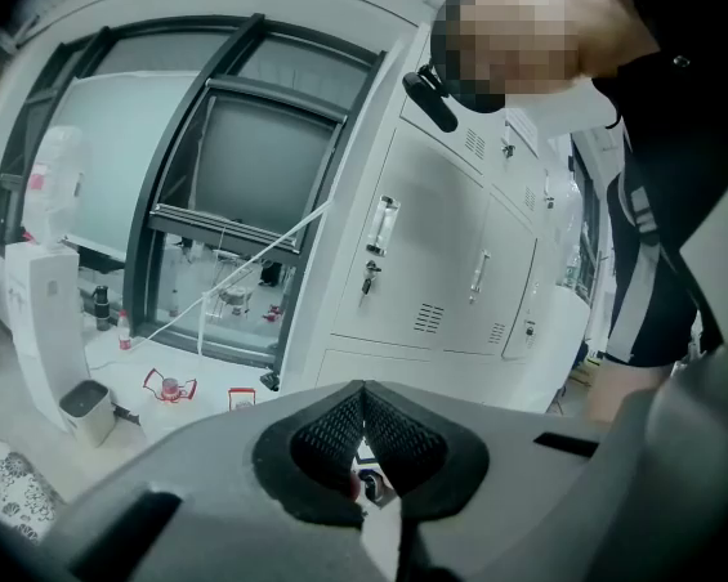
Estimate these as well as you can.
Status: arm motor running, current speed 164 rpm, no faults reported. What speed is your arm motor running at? My arm motor is running at 164 rpm.
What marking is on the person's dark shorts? A light grey stripe
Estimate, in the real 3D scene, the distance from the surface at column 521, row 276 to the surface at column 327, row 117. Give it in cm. 124.7
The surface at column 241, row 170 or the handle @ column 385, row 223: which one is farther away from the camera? surface at column 241, row 170
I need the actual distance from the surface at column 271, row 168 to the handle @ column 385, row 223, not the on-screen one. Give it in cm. 102.5
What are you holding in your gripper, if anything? Nothing that can be seen
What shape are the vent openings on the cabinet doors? They are narrow horizontal slots stacked in rows.
